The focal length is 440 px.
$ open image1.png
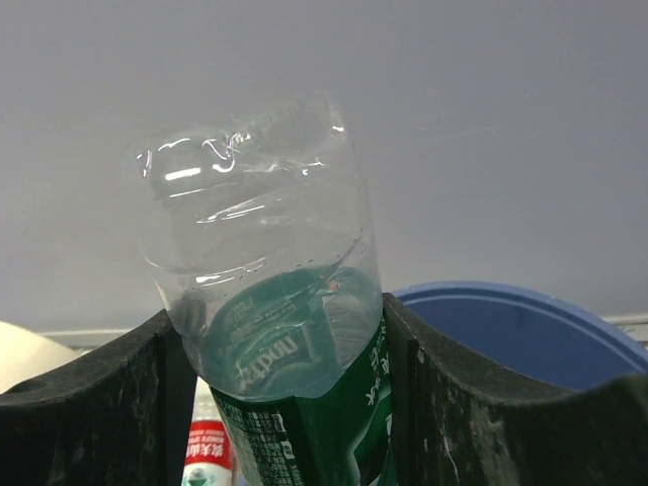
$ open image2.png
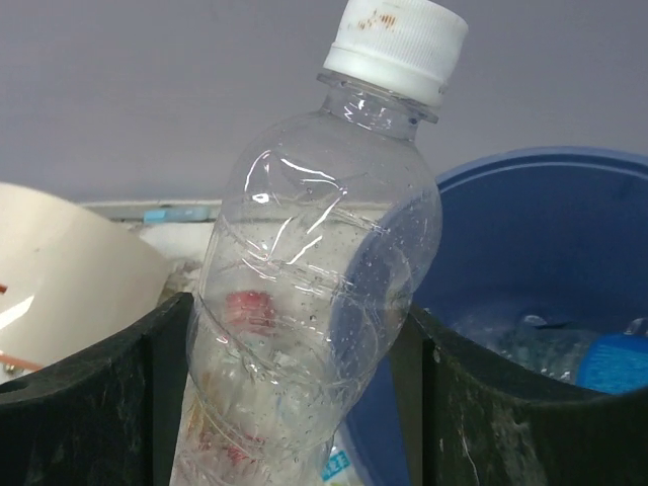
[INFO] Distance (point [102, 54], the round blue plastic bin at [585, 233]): 45.1 centimetres
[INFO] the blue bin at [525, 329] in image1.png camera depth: 28.6 centimetres
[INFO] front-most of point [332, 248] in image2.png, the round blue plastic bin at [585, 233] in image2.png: point [332, 248] in image2.png
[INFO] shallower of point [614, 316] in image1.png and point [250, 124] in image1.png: point [250, 124] in image1.png
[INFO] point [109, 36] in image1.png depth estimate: 32.0 centimetres
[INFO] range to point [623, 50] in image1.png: 28.0 centimetres
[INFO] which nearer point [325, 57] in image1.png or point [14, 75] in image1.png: point [325, 57] in image1.png
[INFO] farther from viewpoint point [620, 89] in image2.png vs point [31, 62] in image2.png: point [31, 62] in image2.png
